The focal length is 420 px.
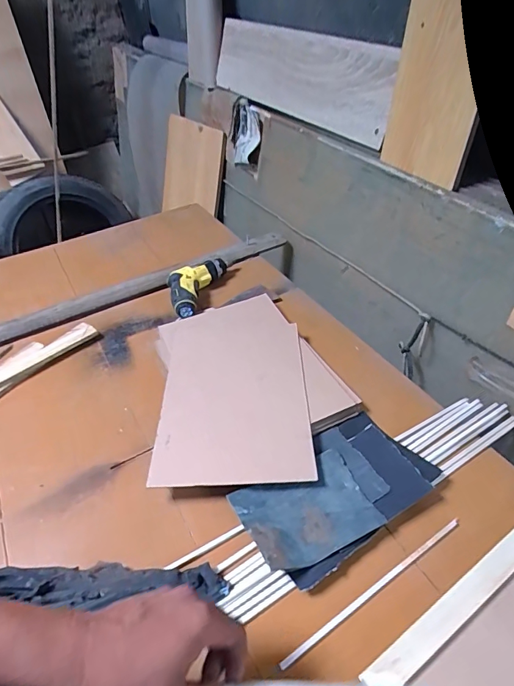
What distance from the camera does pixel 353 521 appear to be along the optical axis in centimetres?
48.6

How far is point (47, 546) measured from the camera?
0.504 m

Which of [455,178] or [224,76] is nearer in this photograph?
[455,178]

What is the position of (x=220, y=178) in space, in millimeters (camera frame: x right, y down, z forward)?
(-108, -478, 1237)

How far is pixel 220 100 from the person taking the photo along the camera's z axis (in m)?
1.143

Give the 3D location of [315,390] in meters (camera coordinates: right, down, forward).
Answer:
(0.086, 0.071, 0.628)

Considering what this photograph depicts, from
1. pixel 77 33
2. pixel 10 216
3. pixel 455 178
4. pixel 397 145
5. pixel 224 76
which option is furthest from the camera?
pixel 77 33

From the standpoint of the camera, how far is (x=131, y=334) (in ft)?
2.598

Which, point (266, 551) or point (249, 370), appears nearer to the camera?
point (266, 551)

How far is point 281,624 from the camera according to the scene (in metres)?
0.435

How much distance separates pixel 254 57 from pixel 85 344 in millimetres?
780

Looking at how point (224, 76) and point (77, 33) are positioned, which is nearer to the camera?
point (224, 76)

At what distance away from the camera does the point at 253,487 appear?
0.526 metres

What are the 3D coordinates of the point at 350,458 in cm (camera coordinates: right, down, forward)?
(12.2, 15.2, 55.6)

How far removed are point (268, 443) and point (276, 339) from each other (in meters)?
0.204

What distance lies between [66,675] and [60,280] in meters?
0.900

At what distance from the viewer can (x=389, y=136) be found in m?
0.693

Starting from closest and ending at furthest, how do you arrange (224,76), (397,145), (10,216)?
1. (397,145)
2. (224,76)
3. (10,216)

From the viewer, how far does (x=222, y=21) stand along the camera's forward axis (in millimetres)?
1105

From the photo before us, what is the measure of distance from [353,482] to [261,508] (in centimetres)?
11.8

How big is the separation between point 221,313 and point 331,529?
41.9 cm

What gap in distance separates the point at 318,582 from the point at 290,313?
0.481m

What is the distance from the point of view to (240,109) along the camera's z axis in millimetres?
1055
